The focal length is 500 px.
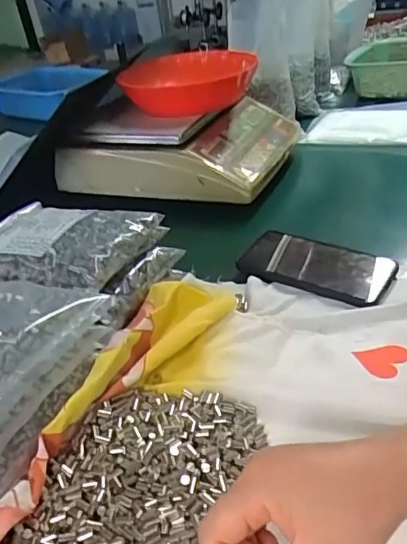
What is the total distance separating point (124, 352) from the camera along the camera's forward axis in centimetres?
41.8

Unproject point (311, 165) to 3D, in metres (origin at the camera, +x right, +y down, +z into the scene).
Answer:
(0.181, -0.177, 0.844)

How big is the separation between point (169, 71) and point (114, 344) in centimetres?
58.5

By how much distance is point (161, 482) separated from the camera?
0.349 m

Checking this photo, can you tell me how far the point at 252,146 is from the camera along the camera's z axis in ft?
2.438

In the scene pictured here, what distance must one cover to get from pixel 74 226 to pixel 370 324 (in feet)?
0.973

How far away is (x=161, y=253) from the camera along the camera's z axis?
1.747 feet

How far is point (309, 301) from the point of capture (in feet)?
1.663

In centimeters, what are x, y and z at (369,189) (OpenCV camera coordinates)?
(24.4, -12.1, 73.5)

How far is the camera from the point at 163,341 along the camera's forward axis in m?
0.447

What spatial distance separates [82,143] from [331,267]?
41.7 cm

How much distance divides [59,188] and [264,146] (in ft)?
1.061

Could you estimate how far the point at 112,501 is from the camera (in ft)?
1.129

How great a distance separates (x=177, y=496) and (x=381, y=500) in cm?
15.5

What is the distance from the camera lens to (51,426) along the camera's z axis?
36.8 centimetres

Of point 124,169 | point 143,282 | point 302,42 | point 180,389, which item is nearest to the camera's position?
point 180,389

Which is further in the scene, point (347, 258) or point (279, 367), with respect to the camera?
point (347, 258)

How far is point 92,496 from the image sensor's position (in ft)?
1.157

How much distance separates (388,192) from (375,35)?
2.930 feet

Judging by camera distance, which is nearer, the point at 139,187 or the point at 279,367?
the point at 279,367

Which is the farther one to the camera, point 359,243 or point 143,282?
point 359,243

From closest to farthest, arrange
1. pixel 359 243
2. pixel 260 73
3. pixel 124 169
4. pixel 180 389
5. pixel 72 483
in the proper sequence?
pixel 72 483
pixel 180 389
pixel 359 243
pixel 124 169
pixel 260 73

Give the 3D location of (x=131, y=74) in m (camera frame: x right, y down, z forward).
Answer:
(-0.116, -0.320, 0.843)
